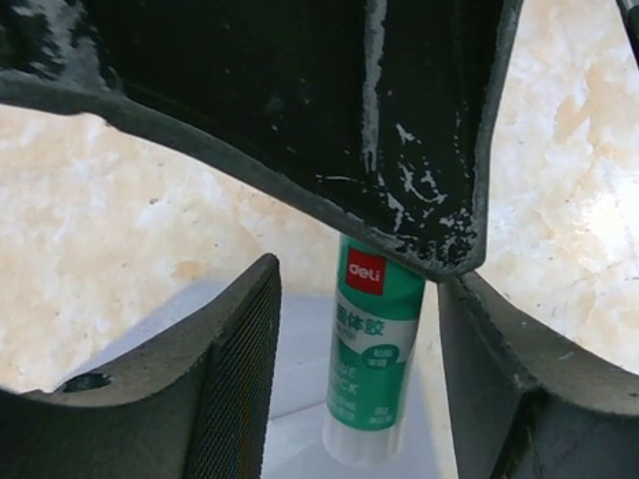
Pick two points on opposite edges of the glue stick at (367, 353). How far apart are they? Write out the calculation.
True span: about 1.8 cm
Endpoints: (332, 350), (412, 358)
Span in pixels = sqrt((412 - 332)^2 + (358 - 350)^2) = 80 px
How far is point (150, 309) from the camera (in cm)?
36.0
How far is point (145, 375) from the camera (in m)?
0.077
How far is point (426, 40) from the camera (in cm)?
9.1
